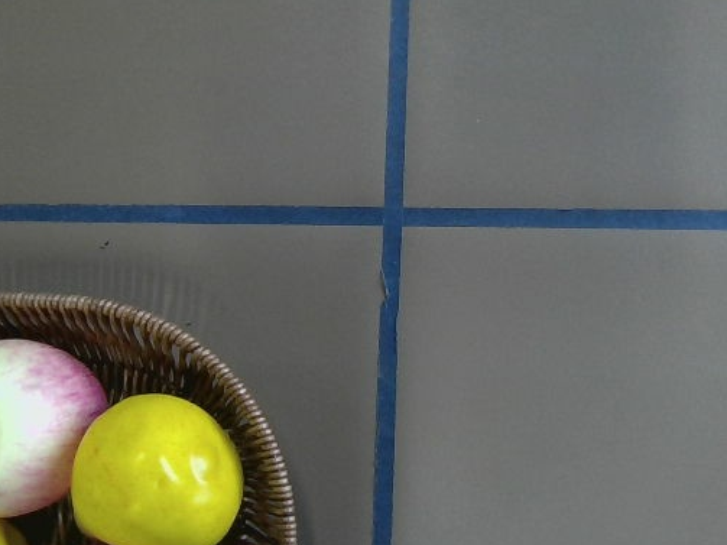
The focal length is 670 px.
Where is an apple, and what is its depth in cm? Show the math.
Pixel: (23, 401)
Edges: (26, 340), (26, 512)
Apparent size = 512 − 340 = 172 px
Real size ≈ 7.8 cm
Distance from the camera = focal length × real size / apparent size = 670 × 7.8 / 172 = 30.4 cm
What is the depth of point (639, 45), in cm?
34.3
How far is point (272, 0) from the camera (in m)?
0.363
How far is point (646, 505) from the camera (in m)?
0.336
